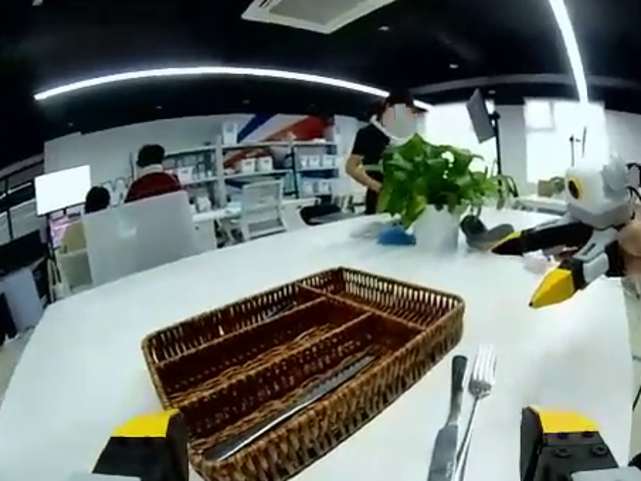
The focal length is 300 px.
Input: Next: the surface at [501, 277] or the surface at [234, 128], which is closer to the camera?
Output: The surface at [501, 277]
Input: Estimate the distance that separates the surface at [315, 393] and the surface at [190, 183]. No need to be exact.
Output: About 4.2 metres
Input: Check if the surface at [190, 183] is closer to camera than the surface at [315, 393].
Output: No
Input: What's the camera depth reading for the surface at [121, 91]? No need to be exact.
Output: About 2.8 metres
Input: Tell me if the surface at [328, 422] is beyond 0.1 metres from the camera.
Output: Yes
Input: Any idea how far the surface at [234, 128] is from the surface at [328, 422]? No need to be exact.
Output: About 4.4 metres
